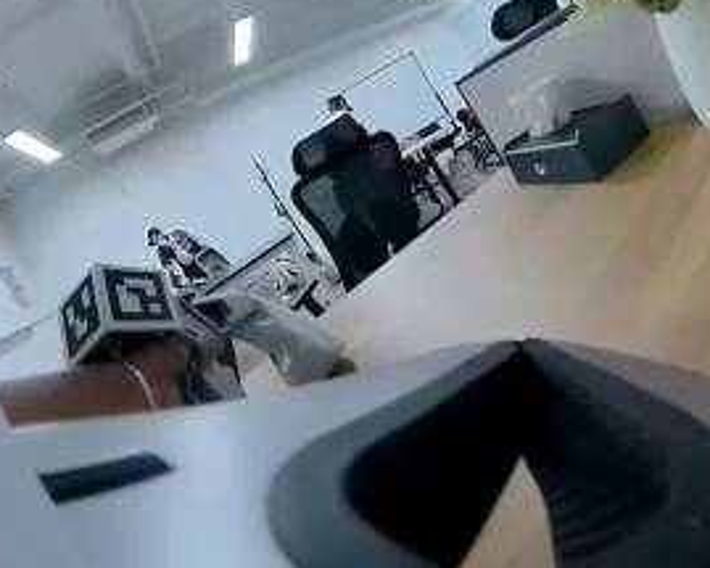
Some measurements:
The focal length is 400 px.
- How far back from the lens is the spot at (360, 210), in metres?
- 1.685 metres.
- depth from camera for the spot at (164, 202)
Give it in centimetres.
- 557.4 centimetres.
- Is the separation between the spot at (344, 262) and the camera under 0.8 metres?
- No.
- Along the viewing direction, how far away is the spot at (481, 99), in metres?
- 0.822 metres.
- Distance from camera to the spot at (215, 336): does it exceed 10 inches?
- Yes.
